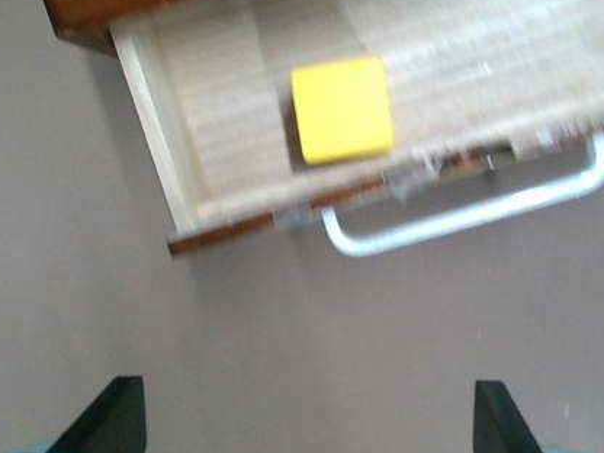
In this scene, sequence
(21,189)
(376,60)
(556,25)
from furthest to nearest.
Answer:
(21,189)
(556,25)
(376,60)

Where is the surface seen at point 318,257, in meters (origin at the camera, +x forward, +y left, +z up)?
(0.479, -0.015, -0.026)

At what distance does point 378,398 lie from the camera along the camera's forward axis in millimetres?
493

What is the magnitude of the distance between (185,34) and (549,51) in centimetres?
22.0

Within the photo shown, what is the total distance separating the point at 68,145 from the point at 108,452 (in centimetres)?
39.9

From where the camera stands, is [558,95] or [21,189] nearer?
[558,95]

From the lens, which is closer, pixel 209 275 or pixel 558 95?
pixel 558 95

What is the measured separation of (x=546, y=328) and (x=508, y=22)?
0.888 feet

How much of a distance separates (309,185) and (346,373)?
0.239m

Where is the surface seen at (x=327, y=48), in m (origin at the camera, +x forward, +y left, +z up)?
(0.333, -0.015, 0.107)

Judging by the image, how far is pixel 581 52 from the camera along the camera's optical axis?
0.318 meters

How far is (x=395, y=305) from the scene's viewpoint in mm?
479

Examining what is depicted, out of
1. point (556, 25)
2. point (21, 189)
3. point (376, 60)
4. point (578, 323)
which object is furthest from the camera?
point (21, 189)

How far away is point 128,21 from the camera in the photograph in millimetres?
289

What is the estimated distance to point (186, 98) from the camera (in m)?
0.348

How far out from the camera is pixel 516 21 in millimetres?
318

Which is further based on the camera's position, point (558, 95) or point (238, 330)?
point (238, 330)

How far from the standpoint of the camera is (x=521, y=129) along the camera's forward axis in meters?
0.289

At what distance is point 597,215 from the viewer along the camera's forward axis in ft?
1.472

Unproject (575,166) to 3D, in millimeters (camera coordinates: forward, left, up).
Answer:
(444, -226, 49)

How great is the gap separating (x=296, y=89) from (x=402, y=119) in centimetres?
7.8

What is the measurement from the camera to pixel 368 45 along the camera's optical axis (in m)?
0.330

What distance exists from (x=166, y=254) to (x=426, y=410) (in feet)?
0.856
